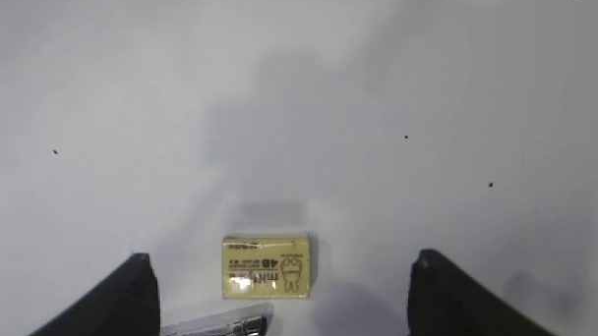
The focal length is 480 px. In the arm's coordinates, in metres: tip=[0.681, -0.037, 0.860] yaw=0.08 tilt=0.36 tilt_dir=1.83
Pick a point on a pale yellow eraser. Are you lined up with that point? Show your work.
Pale yellow eraser: at (262, 266)
Spot straight below the gripper: (289, 217)
Gap right in the image ≈ -0.009 m
Gap up in the image ≈ -0.015 m
Image right, in the arm's axes = (cos(yaw), sin(yaw)) = (cos(0.08), sin(0.08)) = (0.997, 0.080)
Image up, in the arm's axes = (-sin(yaw), cos(yaw)) = (-0.080, 0.997)
Move = gap right × image right + gap up × image up = -0.009 × (0.997, 0.080) + (-0.015) × (-0.080, 0.997) = (-0.008, -0.016) m
Goal = tip + move = (0.681, -0.037) + (-0.008, -0.016) = (0.673, -0.053) m
Length of the move = √((-0.008)² + (-0.016)²) = 0.018 m
Lined up (within 0.02 m)? 0.018 < 0.02, so yes
